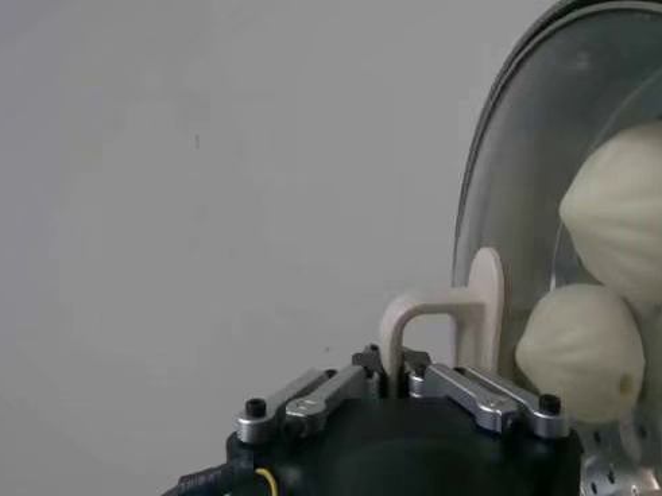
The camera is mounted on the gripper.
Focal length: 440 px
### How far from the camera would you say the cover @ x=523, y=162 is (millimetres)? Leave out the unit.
254

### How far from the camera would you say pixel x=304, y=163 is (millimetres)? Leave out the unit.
483

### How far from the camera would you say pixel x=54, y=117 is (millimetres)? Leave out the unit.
496

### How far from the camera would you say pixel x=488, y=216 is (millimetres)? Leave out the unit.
283

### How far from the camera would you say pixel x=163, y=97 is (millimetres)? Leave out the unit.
486

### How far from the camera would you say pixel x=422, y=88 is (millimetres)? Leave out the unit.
469

